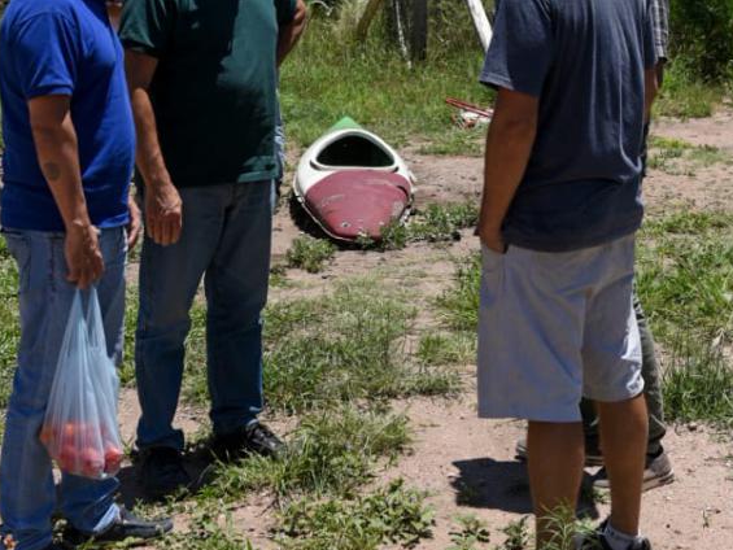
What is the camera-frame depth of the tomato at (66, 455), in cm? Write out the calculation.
Opposite edges: (67, 435), (67, 474)
Real span across the line of sight ≈ 9.9 cm
Span in pixels = 474 - 435 = 39 px
Focal length ≈ 1380 px
Depth = focal length * real span / span in pixels = 1380 * 9.9 / 39 = 350.3 cm
